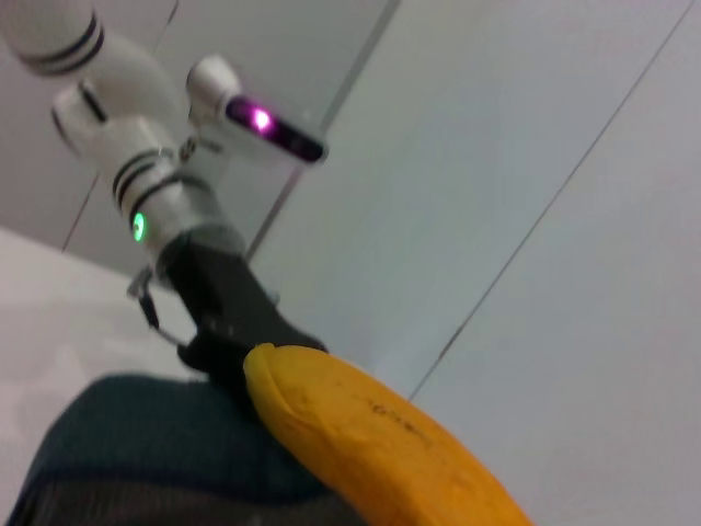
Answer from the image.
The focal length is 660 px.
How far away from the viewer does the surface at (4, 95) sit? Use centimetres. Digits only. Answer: 126.0
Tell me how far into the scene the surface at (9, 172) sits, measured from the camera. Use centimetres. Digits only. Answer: 133.4
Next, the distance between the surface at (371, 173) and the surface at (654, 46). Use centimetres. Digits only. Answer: 48.1
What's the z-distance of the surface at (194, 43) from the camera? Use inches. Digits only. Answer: 48.6
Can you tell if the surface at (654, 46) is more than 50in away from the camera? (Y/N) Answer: N
